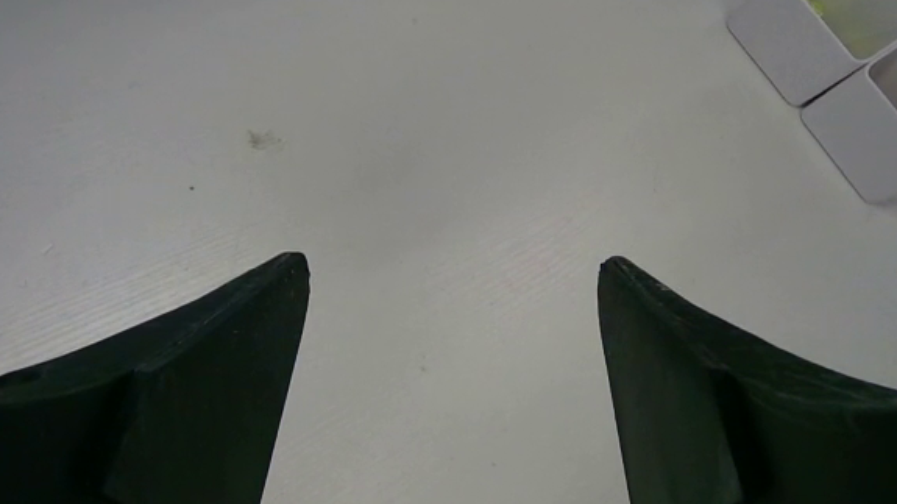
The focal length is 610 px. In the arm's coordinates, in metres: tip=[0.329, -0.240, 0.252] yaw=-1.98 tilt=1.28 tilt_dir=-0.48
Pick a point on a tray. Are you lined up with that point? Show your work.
Tray: pixel (769, 49)
Where the gripper would land if lowered straight down: (380, 373)
Gap right in the image: about 0.283 m
Gap up in the image: about 0.247 m
Image right, in the arm's axes = (cos(yaw), sin(yaw)) = (cos(-1.98), sin(-1.98)) = (-0.398, -0.917)
Image up, in the arm's axes = (-sin(yaw), cos(yaw)) = (0.917, -0.398)
Move = gap right * image right + gap up * image up = 0.283 * (-0.398, -0.917) + 0.247 * (0.917, -0.398) = (0.114, -0.358) m
Goal = tip + move = (0.329, -0.240) + (0.114, -0.358) = (0.443, -0.598) m
Distance to move = sqrt(0.114^2 + (-0.358)^2) = 0.376 m
Lined up (within 0.02 m)? 0.376 >= 0.02, so no
